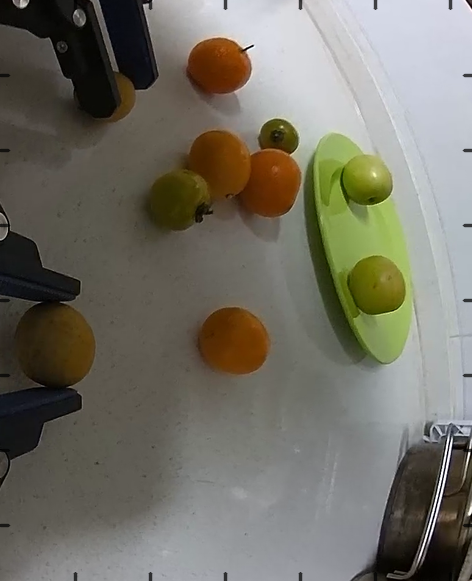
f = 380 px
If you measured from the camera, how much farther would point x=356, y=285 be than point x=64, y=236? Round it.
About 16 cm

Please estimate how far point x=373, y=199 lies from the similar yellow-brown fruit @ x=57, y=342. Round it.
About 31 cm

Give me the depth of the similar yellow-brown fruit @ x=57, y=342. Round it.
About 10 cm

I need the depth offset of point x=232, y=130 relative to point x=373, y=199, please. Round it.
About -9 cm

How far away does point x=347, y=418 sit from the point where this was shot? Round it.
About 30 cm

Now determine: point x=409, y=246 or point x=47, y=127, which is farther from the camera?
Point x=409, y=246

